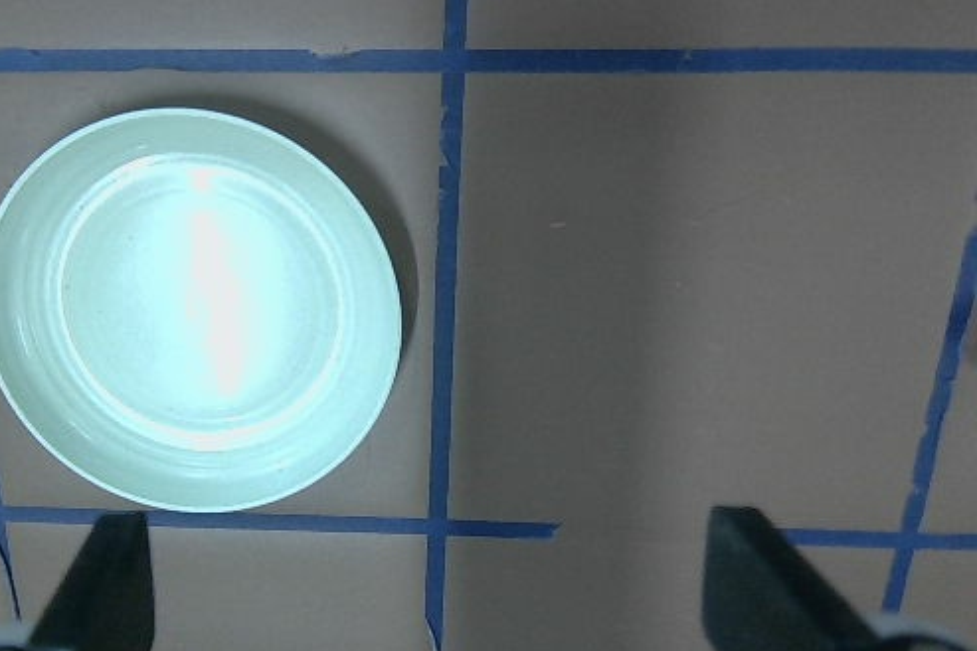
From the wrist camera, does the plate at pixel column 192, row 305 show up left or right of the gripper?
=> left
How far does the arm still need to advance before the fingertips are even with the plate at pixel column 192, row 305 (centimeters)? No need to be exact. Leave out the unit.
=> 28
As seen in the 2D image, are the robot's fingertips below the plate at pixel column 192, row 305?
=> yes
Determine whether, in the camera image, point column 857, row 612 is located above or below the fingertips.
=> below
